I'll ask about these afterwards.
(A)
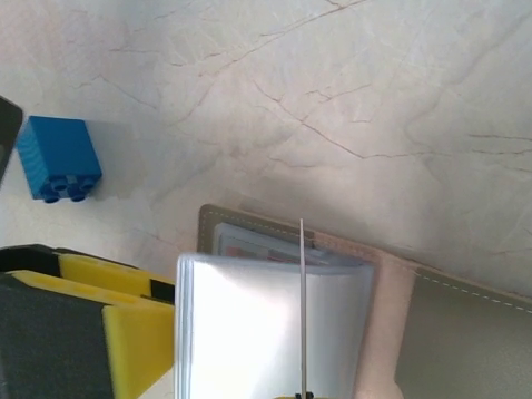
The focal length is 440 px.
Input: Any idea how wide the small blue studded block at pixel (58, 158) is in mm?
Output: 41 millimetres.
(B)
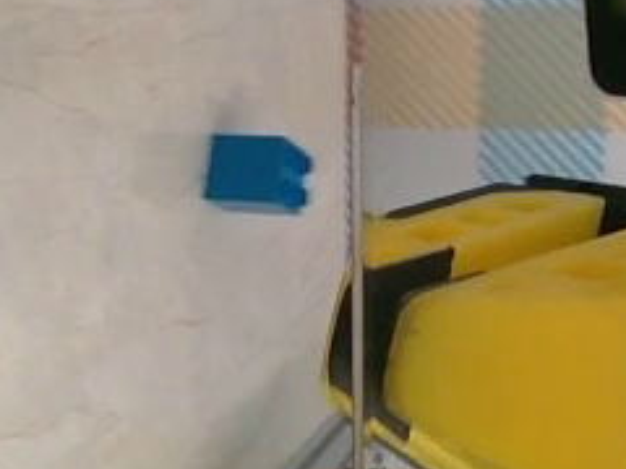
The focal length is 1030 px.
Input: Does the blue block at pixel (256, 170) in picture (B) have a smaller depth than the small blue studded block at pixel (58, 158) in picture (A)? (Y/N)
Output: N.
